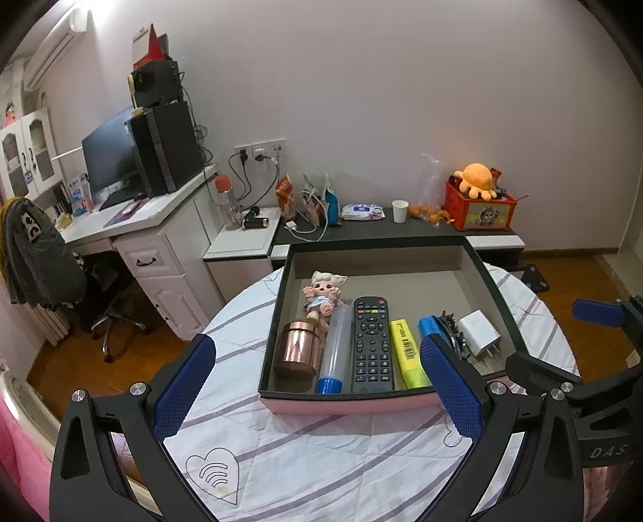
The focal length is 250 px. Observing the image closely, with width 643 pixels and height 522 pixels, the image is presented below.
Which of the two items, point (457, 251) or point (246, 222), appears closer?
point (457, 251)

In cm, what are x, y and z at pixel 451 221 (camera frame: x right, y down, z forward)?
(64.4, -20.2, 104.2)

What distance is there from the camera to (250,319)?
0.34 meters

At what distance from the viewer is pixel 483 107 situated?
804 mm

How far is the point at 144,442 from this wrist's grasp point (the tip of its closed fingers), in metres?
0.10

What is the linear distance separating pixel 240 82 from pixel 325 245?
0.99 metres

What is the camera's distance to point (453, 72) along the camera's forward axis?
2.396 feet

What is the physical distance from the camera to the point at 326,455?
0.19m

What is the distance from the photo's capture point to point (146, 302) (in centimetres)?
142.9

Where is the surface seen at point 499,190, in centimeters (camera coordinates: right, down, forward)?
(89.9, -35.9, 92.5)

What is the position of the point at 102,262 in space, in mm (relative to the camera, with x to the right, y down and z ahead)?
(-1150, -11, 966)

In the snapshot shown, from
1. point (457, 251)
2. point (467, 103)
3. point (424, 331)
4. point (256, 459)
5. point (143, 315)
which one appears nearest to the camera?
point (256, 459)

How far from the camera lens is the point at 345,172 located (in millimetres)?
1106

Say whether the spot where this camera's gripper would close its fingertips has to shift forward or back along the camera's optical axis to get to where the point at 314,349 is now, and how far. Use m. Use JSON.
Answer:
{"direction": "forward", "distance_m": 0.125}

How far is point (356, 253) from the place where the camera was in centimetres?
37.4

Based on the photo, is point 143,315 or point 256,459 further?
point 143,315

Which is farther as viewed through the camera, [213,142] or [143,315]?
[143,315]

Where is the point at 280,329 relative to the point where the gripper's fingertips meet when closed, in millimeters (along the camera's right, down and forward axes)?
(-40, 41, 144)

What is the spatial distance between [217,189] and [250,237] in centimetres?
26.5

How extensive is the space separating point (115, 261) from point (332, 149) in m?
1.31

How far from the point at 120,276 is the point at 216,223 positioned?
0.68m

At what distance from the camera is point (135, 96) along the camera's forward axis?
0.61 metres

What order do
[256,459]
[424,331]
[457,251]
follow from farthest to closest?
[457,251] → [424,331] → [256,459]

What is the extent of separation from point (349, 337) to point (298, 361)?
0.245 feet

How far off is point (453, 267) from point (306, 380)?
28.9 centimetres

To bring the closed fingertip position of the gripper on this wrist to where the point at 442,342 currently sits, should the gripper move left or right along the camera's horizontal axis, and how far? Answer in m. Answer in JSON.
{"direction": "right", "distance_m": 0.055}

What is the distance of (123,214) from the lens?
786mm
